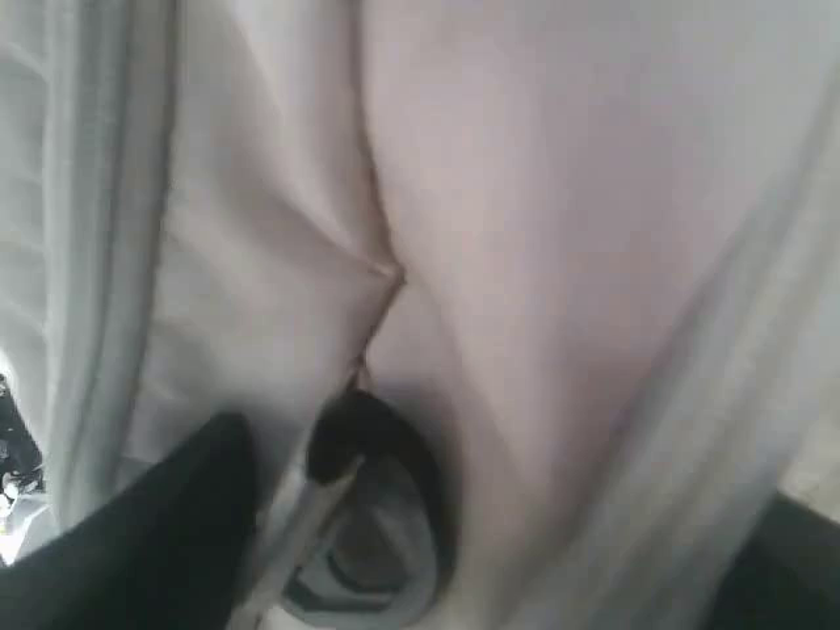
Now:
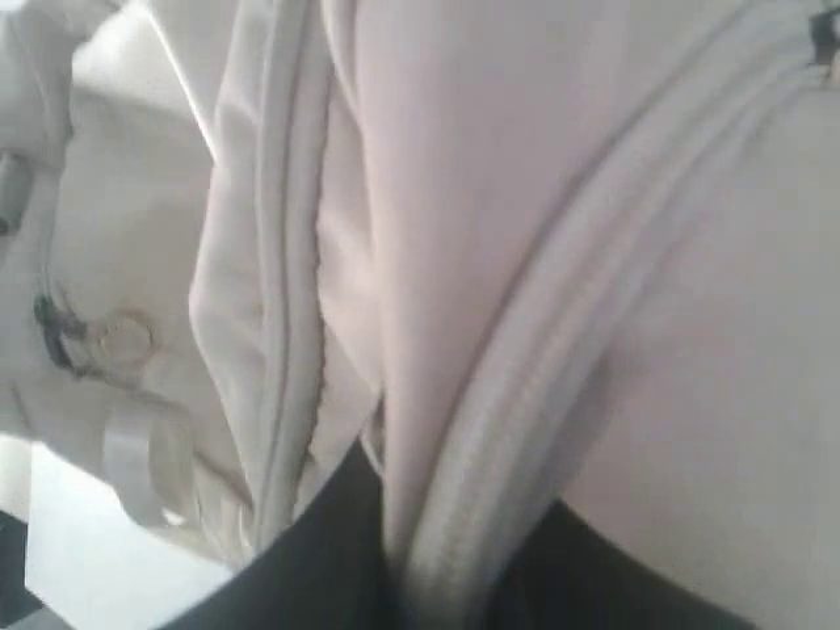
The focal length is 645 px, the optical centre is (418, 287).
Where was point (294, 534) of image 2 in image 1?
on the gripper
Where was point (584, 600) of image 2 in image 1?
on the gripper
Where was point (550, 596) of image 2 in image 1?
on the gripper
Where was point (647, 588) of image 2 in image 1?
on the gripper
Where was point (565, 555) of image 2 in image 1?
on the gripper
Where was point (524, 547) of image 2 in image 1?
on the gripper
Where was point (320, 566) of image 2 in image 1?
on the gripper
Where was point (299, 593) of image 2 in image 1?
on the gripper
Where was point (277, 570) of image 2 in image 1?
on the gripper
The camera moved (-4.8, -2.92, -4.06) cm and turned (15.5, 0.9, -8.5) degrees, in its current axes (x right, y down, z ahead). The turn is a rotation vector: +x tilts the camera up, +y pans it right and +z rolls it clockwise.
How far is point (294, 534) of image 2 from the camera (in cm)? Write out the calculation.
In image 1: it moves with the camera, so can't triangulate
Estimated depth ~ 7.7 cm
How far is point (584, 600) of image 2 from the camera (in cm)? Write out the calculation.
In image 1: it moves with the camera, so can't triangulate
Estimated depth ~ 6.2 cm
